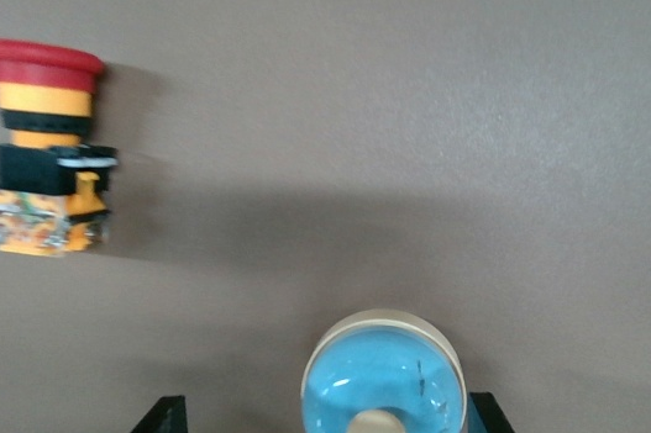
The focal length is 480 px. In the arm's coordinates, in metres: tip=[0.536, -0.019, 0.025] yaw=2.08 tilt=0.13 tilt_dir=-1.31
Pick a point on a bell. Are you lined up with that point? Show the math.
Bell: at (383, 416)
Where the gripper would land: (326, 402)
Offset right in the picture ≈ 0.020 m
Offset up in the picture ≈ -0.002 m
Picture right, in the arm's axes = (cos(yaw), sin(yaw)) = (cos(2.08), sin(2.08)) = (-0.487, 0.873)
Picture up, in the arm's axes = (-sin(yaw), cos(yaw)) = (-0.873, -0.487)
Move = offset right * picture right + offset up * picture up = 0.020 * (-0.487, 0.873) + (-0.002) * (-0.873, -0.487) = (-0.008, 0.018) m
Target = tip + move = (0.536, -0.019) + (-0.008, 0.018) = (0.528, -0.001) m
Length of the move = sqrt((-0.008)^2 + 0.018^2) = 0.01970 m
Lined up (within 0.02 m)? 0.01970 < 0.02, so yes
